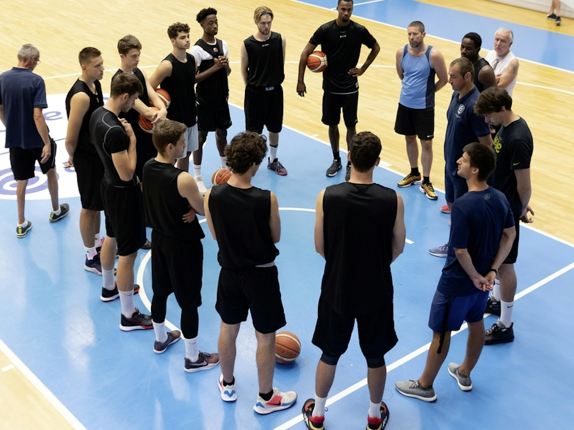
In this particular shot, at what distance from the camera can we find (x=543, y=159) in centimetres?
986

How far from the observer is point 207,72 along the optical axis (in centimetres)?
821

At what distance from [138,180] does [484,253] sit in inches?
123

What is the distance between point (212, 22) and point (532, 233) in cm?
470

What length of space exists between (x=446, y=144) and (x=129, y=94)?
10.8 ft

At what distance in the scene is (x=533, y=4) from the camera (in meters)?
18.5

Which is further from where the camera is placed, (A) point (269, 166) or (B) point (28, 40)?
(B) point (28, 40)

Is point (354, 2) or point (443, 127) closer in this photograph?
point (443, 127)

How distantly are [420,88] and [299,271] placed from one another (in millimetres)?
2997

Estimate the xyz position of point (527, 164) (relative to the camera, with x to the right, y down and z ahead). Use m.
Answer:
(2.04, -0.43, 5.55)

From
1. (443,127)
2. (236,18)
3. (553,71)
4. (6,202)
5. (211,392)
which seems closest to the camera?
(211,392)

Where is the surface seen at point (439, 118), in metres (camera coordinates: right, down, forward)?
(2.60, -1.65, 11.22)

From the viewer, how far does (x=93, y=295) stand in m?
6.72

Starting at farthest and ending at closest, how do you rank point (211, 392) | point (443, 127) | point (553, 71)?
point (553, 71)
point (443, 127)
point (211, 392)

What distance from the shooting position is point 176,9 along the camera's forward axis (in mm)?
17652

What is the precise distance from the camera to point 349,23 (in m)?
8.78

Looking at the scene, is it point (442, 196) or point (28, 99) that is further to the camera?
point (442, 196)

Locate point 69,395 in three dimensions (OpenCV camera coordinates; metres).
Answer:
(-1.80, 1.49, 5.39)

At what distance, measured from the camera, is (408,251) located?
7.58 meters

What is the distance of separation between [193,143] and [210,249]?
1451 millimetres

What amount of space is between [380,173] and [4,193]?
5129 mm

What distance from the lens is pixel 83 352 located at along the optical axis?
5887 millimetres

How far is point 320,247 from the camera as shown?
15.0 ft
